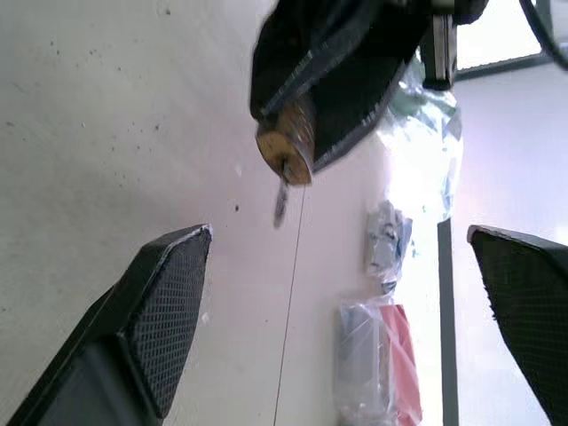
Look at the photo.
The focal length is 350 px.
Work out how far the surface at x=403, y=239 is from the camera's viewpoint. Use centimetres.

The camera sees the surface at x=403, y=239 at a depth of 49.6 centimetres.

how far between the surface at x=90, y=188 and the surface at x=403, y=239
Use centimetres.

The direct distance between the surface at x=90, y=188 and the surface at x=403, y=239 works out to 43.7 centimetres.

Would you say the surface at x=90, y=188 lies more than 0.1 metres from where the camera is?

yes

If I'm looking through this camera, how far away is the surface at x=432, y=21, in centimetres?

In camera coordinates, the surface at x=432, y=21 has a depth of 11.9 centimetres.

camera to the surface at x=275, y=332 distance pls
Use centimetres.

The distance between the lens and the surface at x=275, y=332 is 27.8 centimetres.

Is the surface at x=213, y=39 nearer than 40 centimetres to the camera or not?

yes

